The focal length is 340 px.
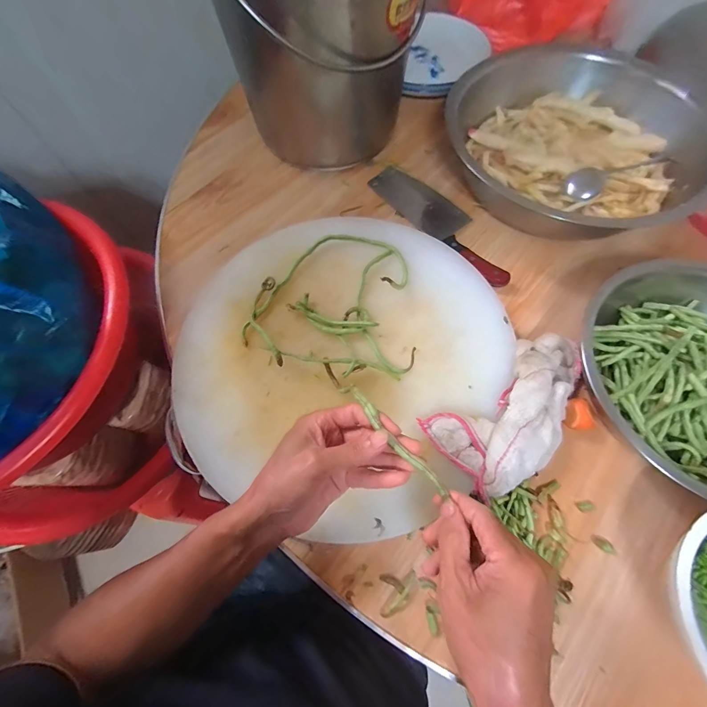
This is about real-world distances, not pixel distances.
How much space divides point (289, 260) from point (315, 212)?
14.6 centimetres

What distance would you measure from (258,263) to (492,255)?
342mm

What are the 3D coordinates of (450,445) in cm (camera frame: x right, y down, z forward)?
(10.7, 10.1, 37.3)

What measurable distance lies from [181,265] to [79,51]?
457 mm

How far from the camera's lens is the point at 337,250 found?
0.479 m

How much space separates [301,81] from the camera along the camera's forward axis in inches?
19.46

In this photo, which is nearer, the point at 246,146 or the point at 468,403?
the point at 468,403

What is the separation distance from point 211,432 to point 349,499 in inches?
6.74

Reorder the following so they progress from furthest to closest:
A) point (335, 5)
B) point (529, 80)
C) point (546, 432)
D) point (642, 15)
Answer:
point (642, 15) → point (529, 80) → point (335, 5) → point (546, 432)

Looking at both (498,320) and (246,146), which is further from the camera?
(246,146)

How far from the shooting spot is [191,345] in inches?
16.77

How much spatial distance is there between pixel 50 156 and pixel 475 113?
807 millimetres

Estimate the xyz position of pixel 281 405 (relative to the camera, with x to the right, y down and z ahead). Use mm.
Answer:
(-86, 62, 407)

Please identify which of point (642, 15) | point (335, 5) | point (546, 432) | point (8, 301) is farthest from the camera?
point (642, 15)

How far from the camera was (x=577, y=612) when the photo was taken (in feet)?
1.117

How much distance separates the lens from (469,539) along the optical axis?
256 mm

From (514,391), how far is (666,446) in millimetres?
181

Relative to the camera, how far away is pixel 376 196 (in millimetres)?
565

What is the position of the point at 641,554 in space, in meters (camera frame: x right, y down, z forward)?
(0.300, 0.209, 0.355)

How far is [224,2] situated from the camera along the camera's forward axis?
1.344 ft

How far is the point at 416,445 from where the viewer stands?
28.8 centimetres

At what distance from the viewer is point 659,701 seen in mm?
313
